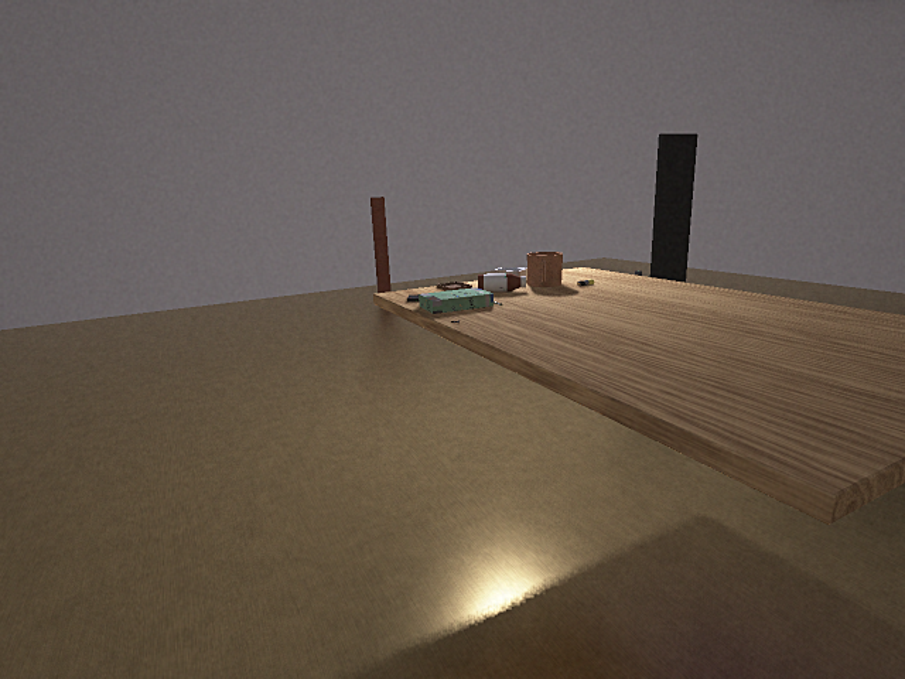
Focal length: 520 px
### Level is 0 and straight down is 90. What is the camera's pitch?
16°

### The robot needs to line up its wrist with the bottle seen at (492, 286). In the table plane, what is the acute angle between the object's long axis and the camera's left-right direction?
3°

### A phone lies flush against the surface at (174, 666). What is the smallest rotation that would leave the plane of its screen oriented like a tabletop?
0°

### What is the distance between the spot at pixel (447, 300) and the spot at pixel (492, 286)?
23.1 cm

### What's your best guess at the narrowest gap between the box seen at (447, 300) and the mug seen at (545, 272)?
21.0 cm

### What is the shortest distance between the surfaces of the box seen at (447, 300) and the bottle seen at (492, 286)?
7.0 cm

